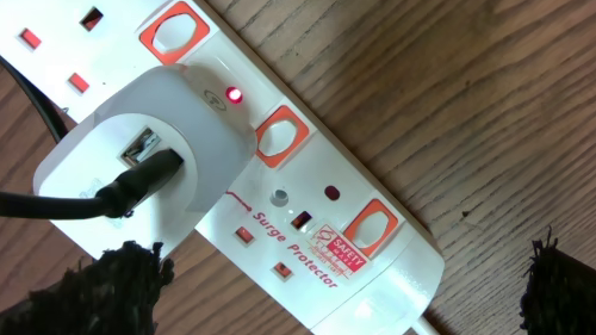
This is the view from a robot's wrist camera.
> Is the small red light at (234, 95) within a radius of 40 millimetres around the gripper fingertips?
no
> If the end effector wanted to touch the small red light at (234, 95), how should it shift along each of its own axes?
left: 44 millimetres, up: 20 millimetres, forward: 67 millimetres
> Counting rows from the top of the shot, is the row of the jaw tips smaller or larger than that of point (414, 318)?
smaller
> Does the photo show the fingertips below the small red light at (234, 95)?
yes
